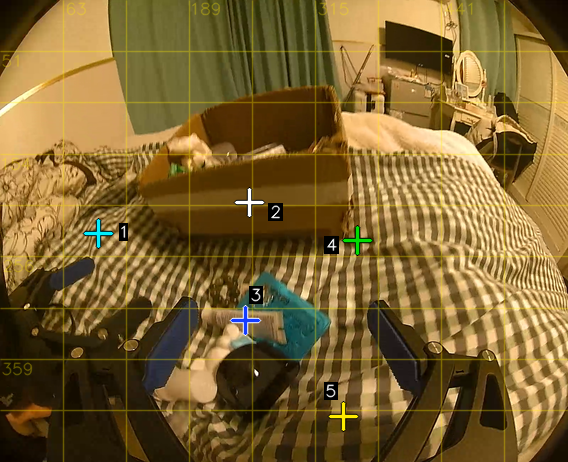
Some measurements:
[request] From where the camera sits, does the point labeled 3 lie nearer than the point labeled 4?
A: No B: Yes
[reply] B
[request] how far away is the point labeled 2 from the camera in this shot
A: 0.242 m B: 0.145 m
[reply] A
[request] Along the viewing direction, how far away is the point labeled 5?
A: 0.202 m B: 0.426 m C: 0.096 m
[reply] C
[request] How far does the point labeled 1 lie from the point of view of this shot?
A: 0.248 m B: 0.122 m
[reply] A
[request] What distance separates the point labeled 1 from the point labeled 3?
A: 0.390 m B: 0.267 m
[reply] B
